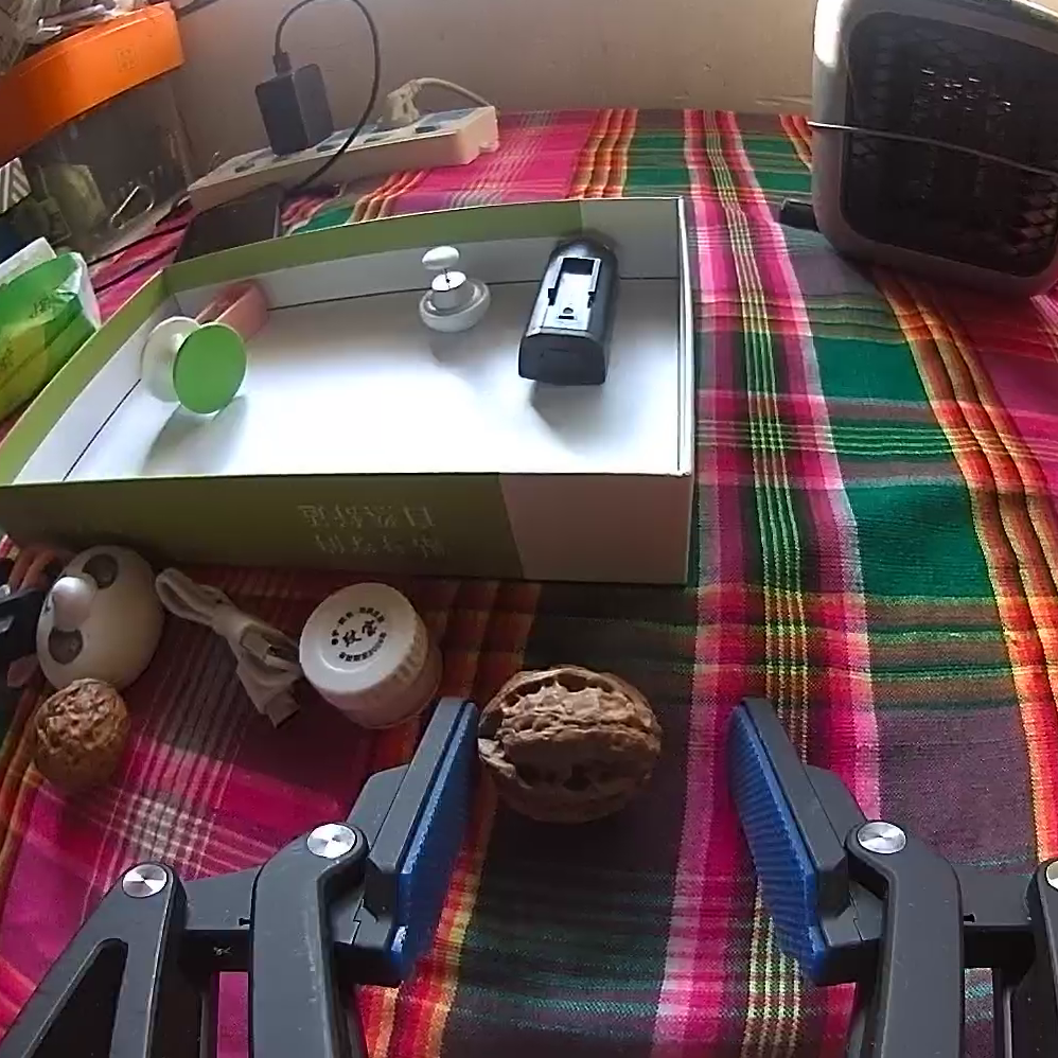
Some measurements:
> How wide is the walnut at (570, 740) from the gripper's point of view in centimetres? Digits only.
3.1
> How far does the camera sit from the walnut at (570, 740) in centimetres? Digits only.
10.3
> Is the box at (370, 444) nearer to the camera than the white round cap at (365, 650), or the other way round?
white round cap
